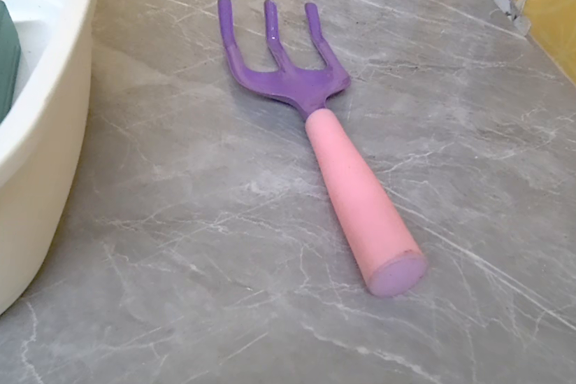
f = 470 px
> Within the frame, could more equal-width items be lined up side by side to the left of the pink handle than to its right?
Yes.
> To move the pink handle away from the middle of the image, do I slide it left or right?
Right.
